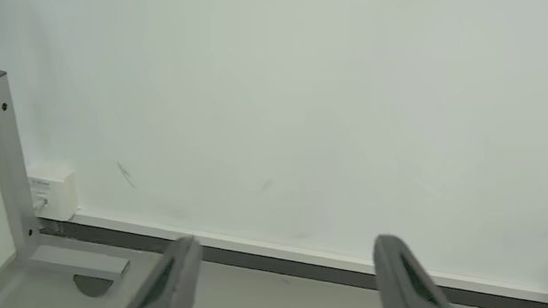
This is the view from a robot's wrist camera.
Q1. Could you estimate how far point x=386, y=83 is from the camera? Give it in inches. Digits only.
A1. 27.9

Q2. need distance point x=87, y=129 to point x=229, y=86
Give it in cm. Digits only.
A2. 28.3

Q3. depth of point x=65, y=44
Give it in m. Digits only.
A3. 0.742

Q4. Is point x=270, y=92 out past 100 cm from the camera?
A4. no

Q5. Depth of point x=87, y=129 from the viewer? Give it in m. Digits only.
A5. 0.801

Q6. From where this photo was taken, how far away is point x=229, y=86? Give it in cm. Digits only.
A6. 74.1

